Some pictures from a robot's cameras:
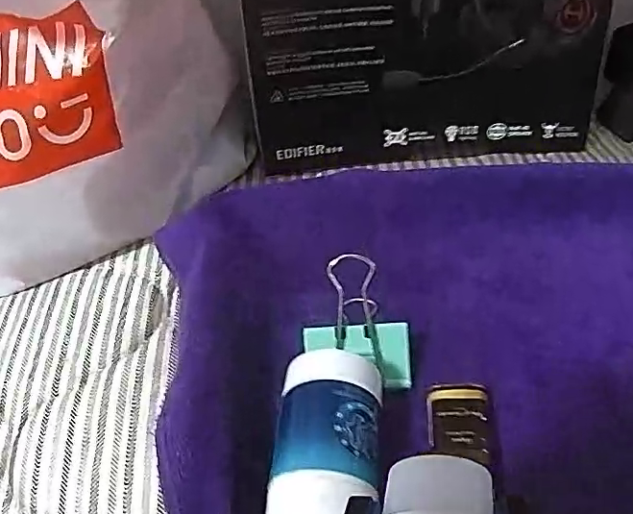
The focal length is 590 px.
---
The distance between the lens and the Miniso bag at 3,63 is 0.226 metres.
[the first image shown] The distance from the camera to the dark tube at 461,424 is 0.203 metres.
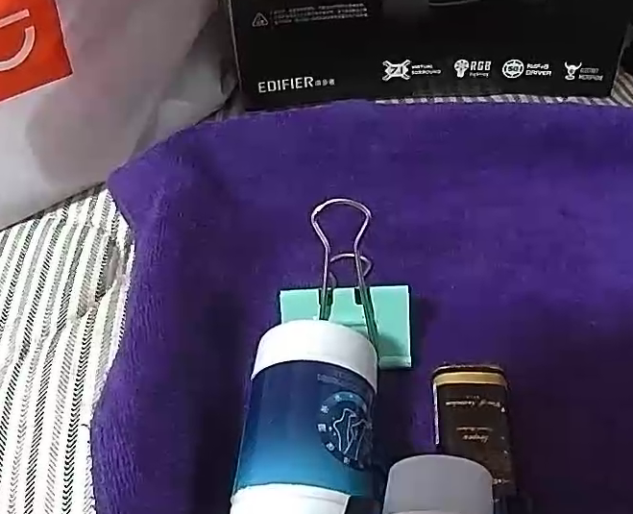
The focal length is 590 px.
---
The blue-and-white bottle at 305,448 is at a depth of 0.134 metres.
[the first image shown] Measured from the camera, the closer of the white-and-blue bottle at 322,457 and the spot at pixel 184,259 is the white-and-blue bottle at 322,457.
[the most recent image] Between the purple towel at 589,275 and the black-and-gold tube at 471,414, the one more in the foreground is the black-and-gold tube.
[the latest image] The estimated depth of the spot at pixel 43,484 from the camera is 0.177 metres.
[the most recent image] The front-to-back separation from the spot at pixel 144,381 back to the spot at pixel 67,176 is 0.102 metres.
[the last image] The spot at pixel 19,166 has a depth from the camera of 0.240 metres.
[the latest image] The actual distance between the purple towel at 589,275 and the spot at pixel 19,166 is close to 0.244 metres.
